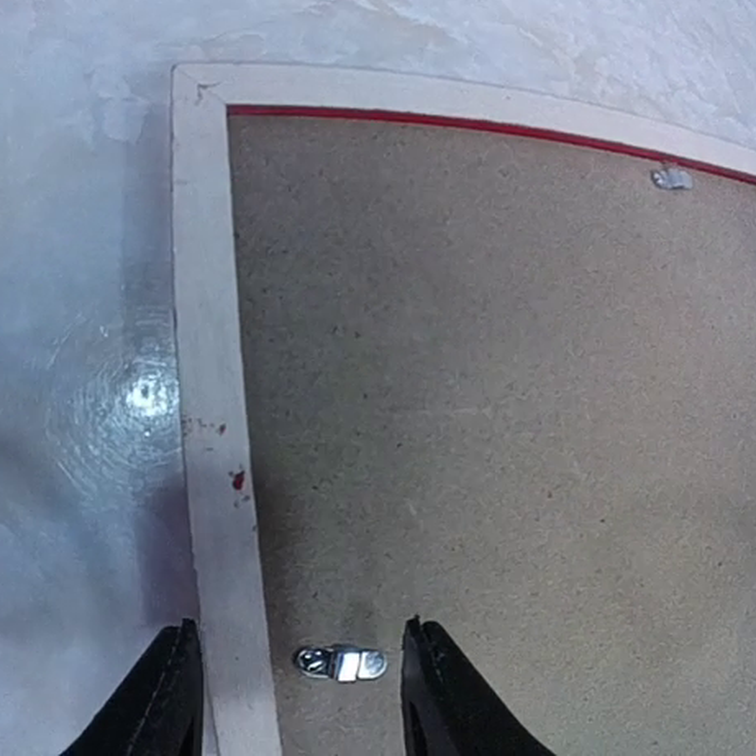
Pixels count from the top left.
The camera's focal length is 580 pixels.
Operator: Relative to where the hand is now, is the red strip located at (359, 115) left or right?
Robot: Right.
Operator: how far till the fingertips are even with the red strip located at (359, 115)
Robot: 0.114 m.
